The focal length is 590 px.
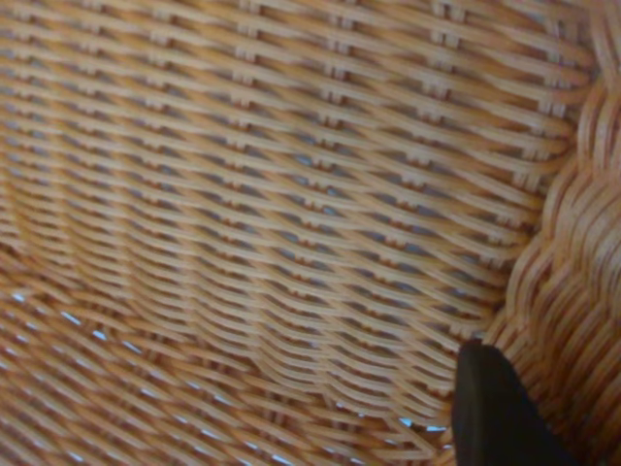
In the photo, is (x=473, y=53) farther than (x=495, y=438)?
Yes

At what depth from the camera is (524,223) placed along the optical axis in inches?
5.53

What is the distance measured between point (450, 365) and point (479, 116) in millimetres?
66

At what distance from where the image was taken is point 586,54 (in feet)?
0.405

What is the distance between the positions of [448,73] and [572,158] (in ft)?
0.110

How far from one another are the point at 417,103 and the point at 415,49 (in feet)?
0.040

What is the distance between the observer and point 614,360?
11.4cm

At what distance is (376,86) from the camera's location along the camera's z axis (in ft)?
0.476

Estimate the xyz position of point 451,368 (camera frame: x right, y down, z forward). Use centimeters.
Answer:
(4.0, 3.5, 16.1)

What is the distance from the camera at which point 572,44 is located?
124 millimetres

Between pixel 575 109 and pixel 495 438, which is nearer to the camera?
pixel 495 438

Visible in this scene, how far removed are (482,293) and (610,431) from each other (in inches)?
1.87

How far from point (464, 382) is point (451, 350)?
0.148ft

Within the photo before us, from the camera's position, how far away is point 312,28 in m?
0.148

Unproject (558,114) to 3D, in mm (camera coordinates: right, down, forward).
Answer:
(55, -27, 130)

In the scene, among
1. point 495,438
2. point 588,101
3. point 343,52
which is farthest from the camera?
point 343,52

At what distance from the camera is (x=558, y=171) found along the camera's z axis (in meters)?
0.133

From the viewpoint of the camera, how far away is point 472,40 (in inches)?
5.21

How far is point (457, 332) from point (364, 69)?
0.236 ft

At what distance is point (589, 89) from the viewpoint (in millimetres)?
125

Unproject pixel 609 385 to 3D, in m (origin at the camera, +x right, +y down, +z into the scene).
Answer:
(0.059, 0.029, 0.116)

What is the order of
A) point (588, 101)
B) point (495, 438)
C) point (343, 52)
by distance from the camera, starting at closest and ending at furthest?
point (495, 438) → point (588, 101) → point (343, 52)
